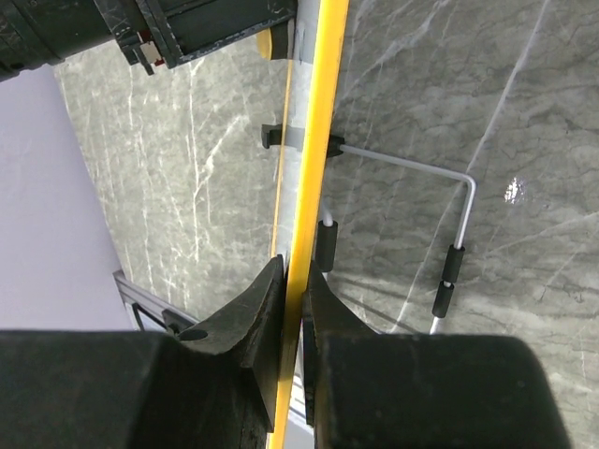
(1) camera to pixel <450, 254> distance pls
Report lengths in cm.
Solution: Approx. 25.8 centimetres.
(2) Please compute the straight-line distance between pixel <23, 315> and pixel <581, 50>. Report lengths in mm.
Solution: Approx. 860 millimetres.
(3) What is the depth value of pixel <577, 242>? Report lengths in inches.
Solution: Approx. 8.2 inches.
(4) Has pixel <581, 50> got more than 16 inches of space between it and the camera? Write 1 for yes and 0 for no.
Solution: 0
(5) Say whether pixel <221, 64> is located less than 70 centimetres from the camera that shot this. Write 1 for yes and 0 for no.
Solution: 1
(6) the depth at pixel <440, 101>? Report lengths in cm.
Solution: Approx. 22.8 centimetres.
